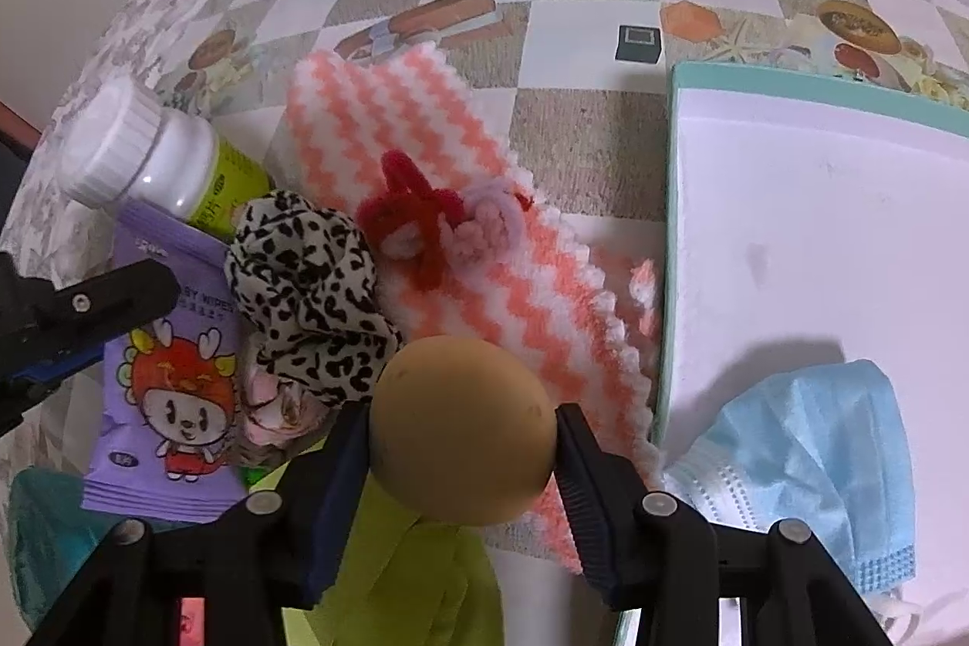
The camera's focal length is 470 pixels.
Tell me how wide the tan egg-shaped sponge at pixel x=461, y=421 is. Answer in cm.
Approximately 4 cm
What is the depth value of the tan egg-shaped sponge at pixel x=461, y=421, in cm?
Approximately 10 cm
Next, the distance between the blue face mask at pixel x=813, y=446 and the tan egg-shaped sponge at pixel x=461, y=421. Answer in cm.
Approximately 10 cm
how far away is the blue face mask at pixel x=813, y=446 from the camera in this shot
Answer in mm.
Approximately 102 mm
